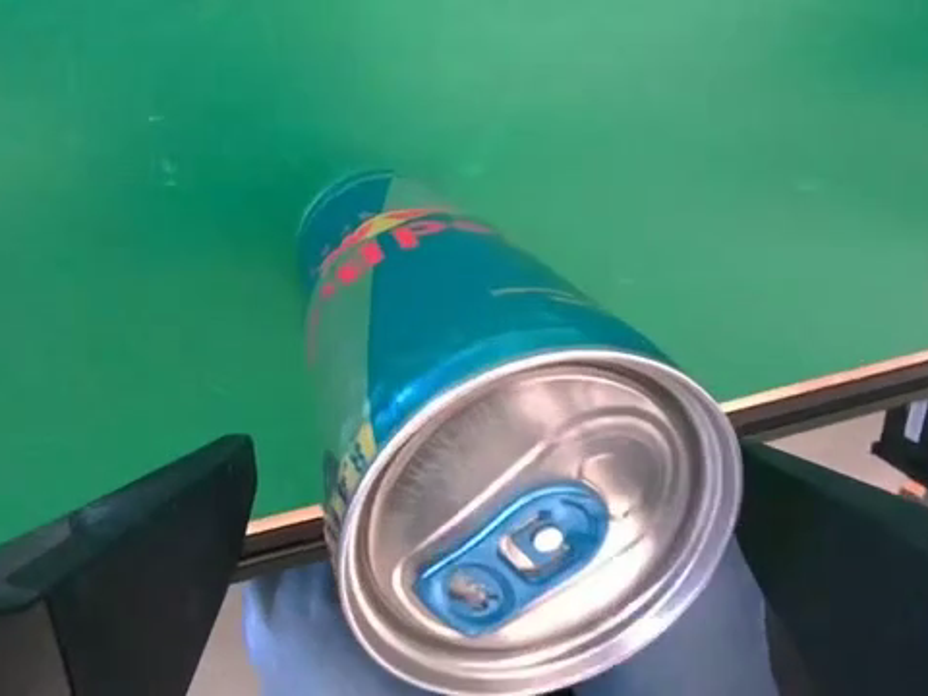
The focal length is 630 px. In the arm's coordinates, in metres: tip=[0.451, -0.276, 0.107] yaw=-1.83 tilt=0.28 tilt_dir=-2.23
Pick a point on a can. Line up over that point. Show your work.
Can: at (532, 455)
Where the gripper would land: (490, 463)
Error right in the picture: about -0.002 m
Error up in the picture: about 0.016 m
Picture right, in the arm's axes = (cos(yaw), sin(yaw)) = (cos(-1.83), sin(-1.83)) = (-0.256, -0.967)
Picture up, in the arm's axes = (-sin(yaw), cos(yaw)) = (0.967, -0.256)
Move = error right * picture right + error up * picture up = -0.002 * (-0.256, -0.967) + 0.016 * (0.967, -0.256) = (0.016, -0.002) m
Goal = tip + move = (0.451, -0.276) + (0.016, -0.002) = (0.467, -0.278) m
Length of the move = sqrt(0.016^2 + (-0.002)^2) = 0.016 m
Already lined up (within 0.02 m)? 0.016 < 0.02, so yes
